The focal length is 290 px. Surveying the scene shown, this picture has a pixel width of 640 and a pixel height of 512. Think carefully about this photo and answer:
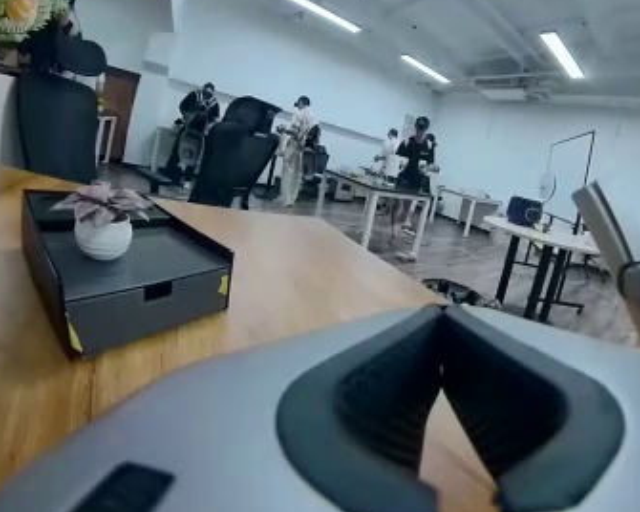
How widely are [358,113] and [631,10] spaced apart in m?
4.971

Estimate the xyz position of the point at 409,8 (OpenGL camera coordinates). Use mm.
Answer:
(1076, 3711, -3200)

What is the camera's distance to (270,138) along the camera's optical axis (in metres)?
1.548

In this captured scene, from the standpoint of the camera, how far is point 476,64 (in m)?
4.182

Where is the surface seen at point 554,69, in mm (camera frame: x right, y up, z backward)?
(3741, 3001, -2981)

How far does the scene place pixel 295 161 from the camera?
4219mm

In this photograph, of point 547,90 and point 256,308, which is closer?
point 256,308

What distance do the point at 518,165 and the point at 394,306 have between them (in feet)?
16.432

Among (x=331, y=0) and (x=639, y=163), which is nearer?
(x=639, y=163)

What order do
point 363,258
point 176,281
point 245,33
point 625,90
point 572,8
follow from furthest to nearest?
point 245,33, point 625,90, point 572,8, point 363,258, point 176,281

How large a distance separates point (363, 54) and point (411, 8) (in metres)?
1.676

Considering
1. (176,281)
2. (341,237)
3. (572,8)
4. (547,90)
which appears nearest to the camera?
(176,281)

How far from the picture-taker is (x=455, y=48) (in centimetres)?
390.7

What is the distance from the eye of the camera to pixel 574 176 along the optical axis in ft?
6.197

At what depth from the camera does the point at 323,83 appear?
4833 mm

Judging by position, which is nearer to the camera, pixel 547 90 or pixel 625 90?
pixel 625 90

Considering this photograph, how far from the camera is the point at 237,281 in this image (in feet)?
1.603

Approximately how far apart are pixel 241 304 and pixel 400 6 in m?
4.860

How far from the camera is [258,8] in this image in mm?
3915

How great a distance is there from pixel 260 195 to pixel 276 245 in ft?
13.991

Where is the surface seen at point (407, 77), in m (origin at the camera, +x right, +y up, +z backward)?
(1.663, 3.779, -5.178)

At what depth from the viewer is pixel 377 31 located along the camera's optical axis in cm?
407.9

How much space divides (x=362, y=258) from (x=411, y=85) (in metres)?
6.091
